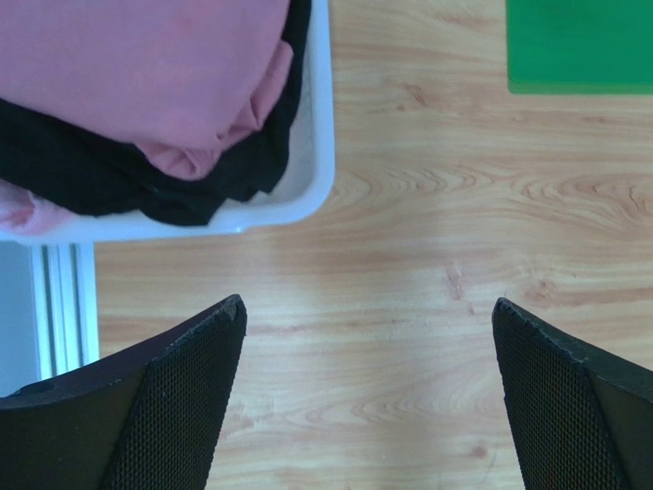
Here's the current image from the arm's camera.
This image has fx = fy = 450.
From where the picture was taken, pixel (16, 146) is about 28.6 cm away.
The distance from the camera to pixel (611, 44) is 41.3 cm.
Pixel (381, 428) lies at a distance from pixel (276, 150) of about 27.9 cm.
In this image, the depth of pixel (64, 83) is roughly 27.1 cm.
